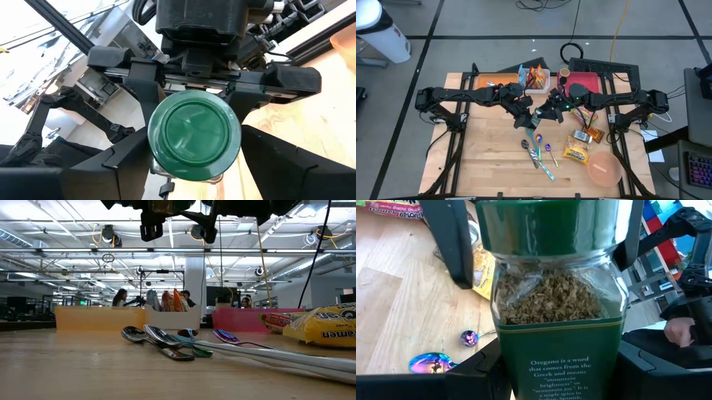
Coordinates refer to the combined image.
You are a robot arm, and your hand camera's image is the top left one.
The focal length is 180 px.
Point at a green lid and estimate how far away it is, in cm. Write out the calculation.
Location: (193, 135)
Edge pixels: (148, 135), (241, 135)
Span in the image = 241 − 148 = 93 px
True span ≈ 4.2 cm
Depth = focal length × true span / span in the image = 180 × 4.2 / 93 = 8.1 cm
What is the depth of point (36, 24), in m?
3.139
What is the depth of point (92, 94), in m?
4.751
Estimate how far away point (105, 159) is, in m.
0.063
